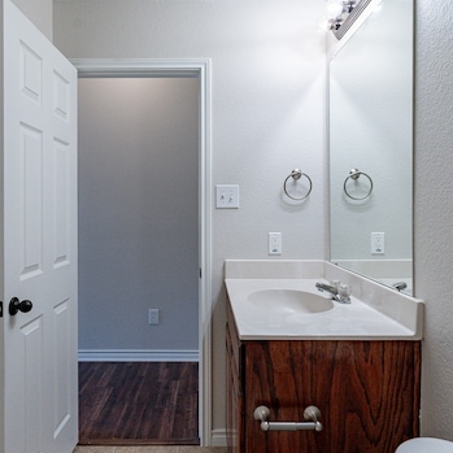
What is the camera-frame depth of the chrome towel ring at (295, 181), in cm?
197.4
